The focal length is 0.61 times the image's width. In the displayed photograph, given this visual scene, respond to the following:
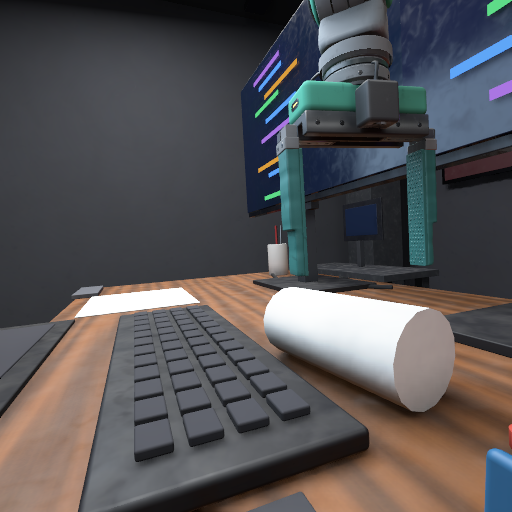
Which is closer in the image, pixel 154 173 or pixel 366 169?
pixel 366 169

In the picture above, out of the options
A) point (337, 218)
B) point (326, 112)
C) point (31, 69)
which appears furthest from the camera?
point (337, 218)

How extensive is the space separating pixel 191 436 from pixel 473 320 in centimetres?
47.3

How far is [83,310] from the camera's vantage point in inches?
33.04

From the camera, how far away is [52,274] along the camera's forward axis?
8.934ft

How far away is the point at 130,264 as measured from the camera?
2943mm

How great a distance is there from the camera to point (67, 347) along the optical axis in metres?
0.530

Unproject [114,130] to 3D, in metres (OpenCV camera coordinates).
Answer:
(-1.268, -1.124, 2.873)

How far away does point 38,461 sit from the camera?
0.242m

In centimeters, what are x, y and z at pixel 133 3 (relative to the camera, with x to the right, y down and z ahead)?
(-111.1, -229.0, 290.8)

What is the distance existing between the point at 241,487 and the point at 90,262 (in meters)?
3.003

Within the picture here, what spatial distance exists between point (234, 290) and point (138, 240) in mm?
2172

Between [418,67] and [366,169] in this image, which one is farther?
[366,169]

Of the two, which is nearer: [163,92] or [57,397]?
[57,397]

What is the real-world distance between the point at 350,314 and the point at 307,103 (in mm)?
201

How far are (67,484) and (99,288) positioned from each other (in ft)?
3.592

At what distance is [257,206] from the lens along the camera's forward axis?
53.52 inches

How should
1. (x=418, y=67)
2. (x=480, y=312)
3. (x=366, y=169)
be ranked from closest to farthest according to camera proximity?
(x=480, y=312), (x=418, y=67), (x=366, y=169)

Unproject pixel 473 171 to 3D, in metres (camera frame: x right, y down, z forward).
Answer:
(1.804, -0.701, 2.660)

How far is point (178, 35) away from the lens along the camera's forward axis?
3056 millimetres

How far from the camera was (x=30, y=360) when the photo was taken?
0.451m

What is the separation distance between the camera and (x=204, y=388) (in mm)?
309

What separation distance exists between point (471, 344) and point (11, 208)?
319.5 centimetres
